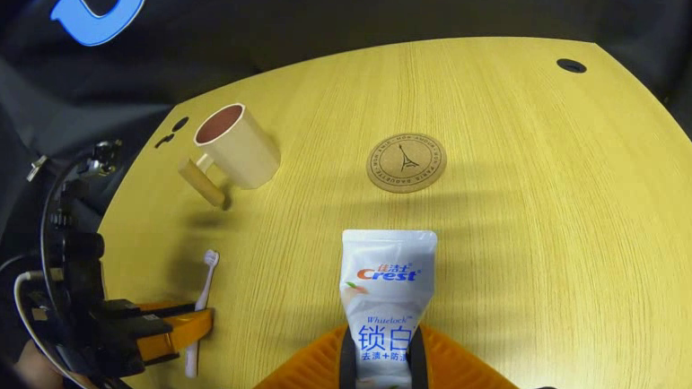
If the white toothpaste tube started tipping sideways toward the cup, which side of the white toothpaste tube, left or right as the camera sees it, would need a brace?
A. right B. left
B

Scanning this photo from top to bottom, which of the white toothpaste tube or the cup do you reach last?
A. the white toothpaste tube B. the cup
A

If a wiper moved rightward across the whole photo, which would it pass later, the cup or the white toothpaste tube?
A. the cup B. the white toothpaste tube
B

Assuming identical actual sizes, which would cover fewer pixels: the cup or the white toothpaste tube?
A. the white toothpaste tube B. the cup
B

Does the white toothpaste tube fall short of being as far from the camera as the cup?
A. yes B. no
A

